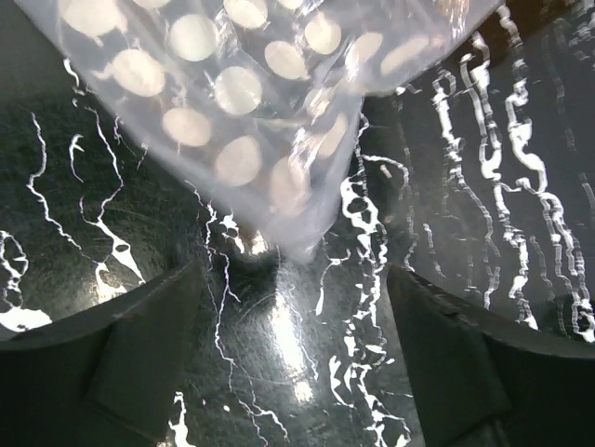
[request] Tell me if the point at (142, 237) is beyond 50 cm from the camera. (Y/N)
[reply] N
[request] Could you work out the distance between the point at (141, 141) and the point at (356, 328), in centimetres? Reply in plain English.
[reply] Straight line: 19.1 cm.
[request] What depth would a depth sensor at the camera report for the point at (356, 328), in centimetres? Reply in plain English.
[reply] The point at (356, 328) sits about 26.0 cm away.
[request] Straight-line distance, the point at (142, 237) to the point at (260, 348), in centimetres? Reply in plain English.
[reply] Straight line: 10.4 cm.
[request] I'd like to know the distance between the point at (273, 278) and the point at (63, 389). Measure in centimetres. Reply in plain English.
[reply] Estimated: 17.7 cm.
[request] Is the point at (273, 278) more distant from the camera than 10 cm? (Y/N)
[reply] Y
